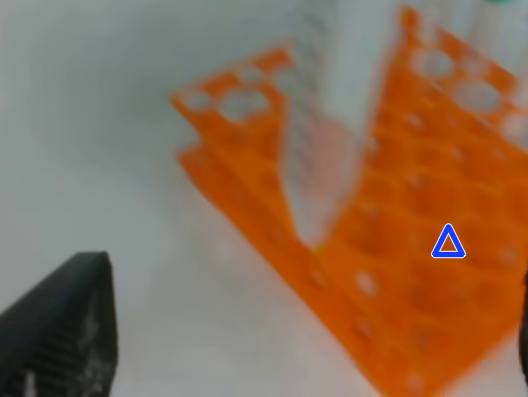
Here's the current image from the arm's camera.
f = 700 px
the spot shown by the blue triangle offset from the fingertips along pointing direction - 18 cm
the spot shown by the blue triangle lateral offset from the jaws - Right by 7 cm
